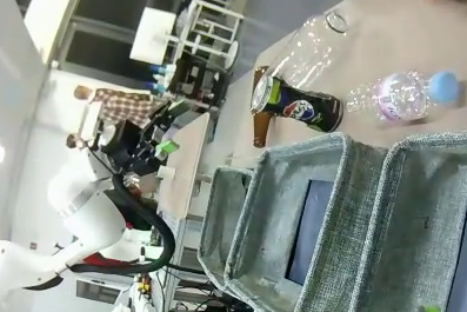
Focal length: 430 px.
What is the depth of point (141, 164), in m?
0.751
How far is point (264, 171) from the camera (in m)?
0.685
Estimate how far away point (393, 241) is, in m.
0.386
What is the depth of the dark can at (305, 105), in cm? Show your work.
True span ~ 14.1 cm
Edges: (254, 91), (341, 116)
Span in pixels = sqrt((341 - 254)**2 + (116 - 91)**2) = 91 px
Distance from the camera = focal length * true span / span in pixels = 430 * 14.1 / 91 = 66.6 cm
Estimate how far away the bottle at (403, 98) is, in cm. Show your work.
True span ~ 5.6 cm
Edges: (403, 73), (403, 123)
Span in pixels = 123 - 73 = 50 px
Distance from the camera = focal length * true span / span in pixels = 430 * 5.6 / 50 = 48.2 cm
